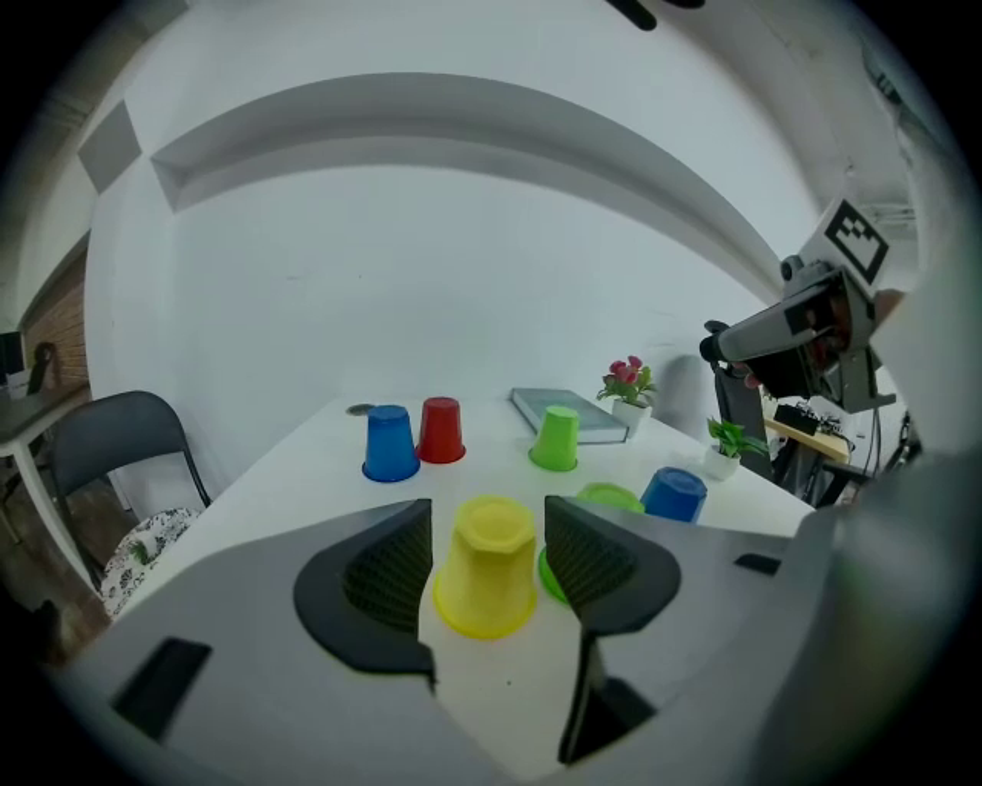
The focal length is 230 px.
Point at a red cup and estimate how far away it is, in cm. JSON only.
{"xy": [441, 442], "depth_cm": 29.9}
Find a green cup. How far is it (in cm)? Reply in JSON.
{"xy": [554, 452], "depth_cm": 30.3}
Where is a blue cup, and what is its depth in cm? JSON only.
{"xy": [390, 452], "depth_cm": 24.9}
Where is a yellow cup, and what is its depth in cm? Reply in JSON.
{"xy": [482, 590], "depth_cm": 10.2}
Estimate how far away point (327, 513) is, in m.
0.188
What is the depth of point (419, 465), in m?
0.287
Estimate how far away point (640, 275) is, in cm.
58.7
